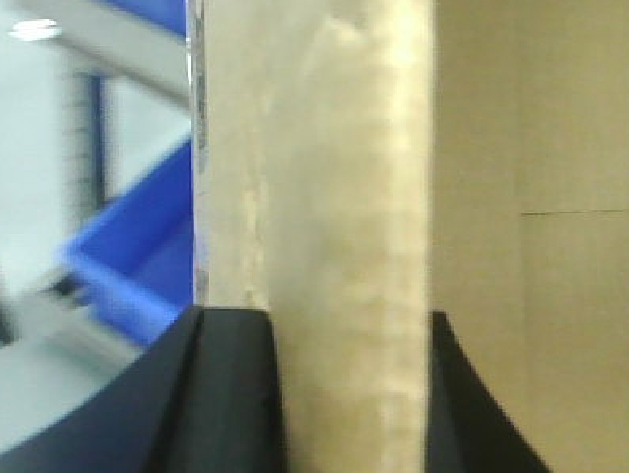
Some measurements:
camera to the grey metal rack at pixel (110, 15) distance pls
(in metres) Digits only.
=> 0.851
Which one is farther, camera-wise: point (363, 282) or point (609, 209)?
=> point (609, 209)
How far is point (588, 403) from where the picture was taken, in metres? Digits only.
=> 0.333
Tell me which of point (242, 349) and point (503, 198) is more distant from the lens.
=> point (503, 198)
